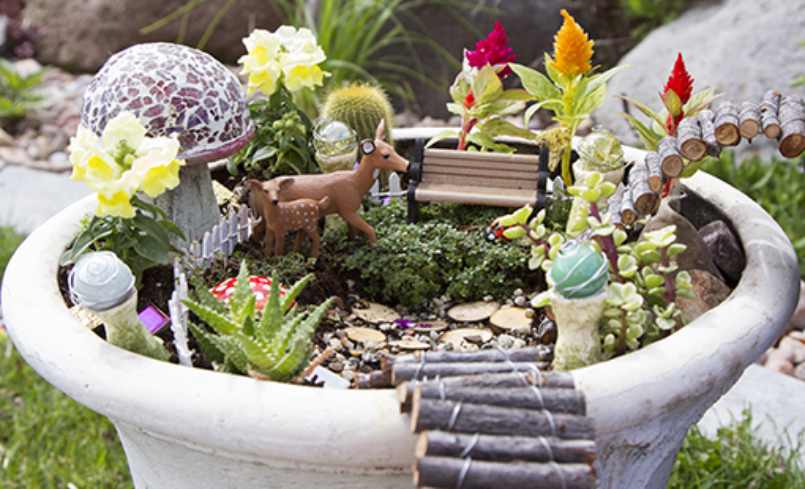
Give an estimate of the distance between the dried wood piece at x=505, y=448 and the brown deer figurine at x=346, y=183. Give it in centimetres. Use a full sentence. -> The distance separating the dried wood piece at x=505, y=448 and the brown deer figurine at x=346, y=183 is roughly 30.6 centimetres.
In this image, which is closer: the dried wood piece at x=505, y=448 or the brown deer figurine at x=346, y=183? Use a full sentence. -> Between the dried wood piece at x=505, y=448 and the brown deer figurine at x=346, y=183, the one that comes first in depth is the dried wood piece.
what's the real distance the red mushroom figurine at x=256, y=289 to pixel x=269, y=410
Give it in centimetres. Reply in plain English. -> Straight-line distance, the red mushroom figurine at x=256, y=289 to pixel x=269, y=410: 15.8 centimetres.
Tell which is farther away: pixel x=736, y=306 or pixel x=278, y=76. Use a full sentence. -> Comparing pixel x=736, y=306 with pixel x=278, y=76, the object at greater depth is pixel x=278, y=76.
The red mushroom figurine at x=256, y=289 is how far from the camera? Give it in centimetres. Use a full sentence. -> In this image, the depth of the red mushroom figurine at x=256, y=289 is roughly 74.3 centimetres.
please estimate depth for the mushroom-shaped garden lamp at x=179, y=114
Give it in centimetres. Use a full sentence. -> Relative to the camera, the mushroom-shaped garden lamp at x=179, y=114 sits at a depth of 75.7 centimetres.
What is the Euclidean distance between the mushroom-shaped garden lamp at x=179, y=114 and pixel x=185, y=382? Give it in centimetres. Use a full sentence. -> A straight line from the mushroom-shaped garden lamp at x=179, y=114 to pixel x=185, y=382 would be 23.0 centimetres long.
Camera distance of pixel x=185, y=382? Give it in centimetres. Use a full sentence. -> In camera coordinates, pixel x=185, y=382 has a depth of 61.8 centimetres.
